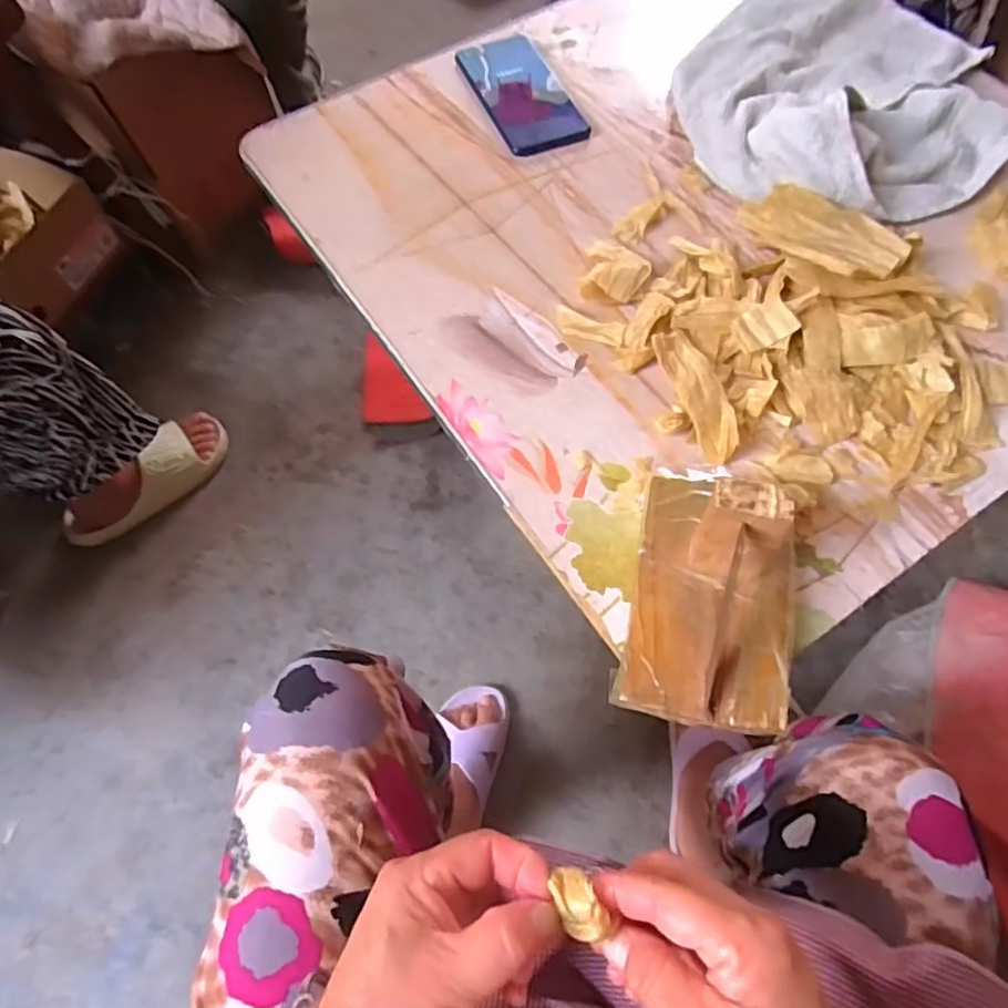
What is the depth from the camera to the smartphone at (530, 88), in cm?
60.5
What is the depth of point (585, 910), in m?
0.272
